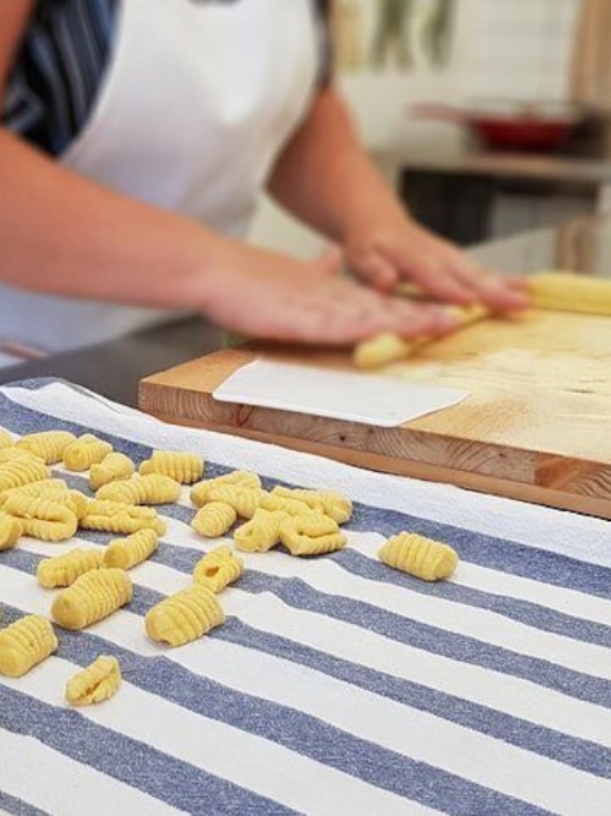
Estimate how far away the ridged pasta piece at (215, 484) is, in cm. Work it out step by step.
Opposite edges: (189, 498), (259, 477)
Actual size ~ 3.8 cm
Size in pixels = sqrt((259 - 189)**2 + (498 - 477)**2) = 73 px
Focal length ~ 1410 px
Depth = focal length * actual size / size in pixels = 1410 * 3.8 / 73 = 73.4 cm
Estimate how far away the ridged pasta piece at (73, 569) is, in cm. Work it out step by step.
Opposite edges: (35, 576), (105, 553)
Actual size ~ 3.2 cm
Size in pixels = sqrt((105 - 35)**2 + (576 - 553)**2) = 74 px
Depth = focal length * actual size / size in pixels = 1410 * 3.2 / 74 = 61.0 cm
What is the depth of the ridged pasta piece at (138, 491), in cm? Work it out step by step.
Opposite edges: (97, 490), (182, 489)
Actual size ~ 4.4 cm
Size in pixels = sqrt((182 - 97)**2 + (490 - 489)**2) = 85 px
Depth = focal length * actual size / size in pixels = 1410 * 4.4 / 85 = 73.0 cm
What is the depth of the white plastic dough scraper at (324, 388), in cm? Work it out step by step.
Opposite edges: (226, 377), (440, 411)
Actual size ~ 13.6 cm
Size in pixels = sqrt((440 - 226)**2 + (411 - 377)**2) = 217 px
Depth = focal length * actual size / size in pixels = 1410 * 13.6 / 217 = 88.4 cm
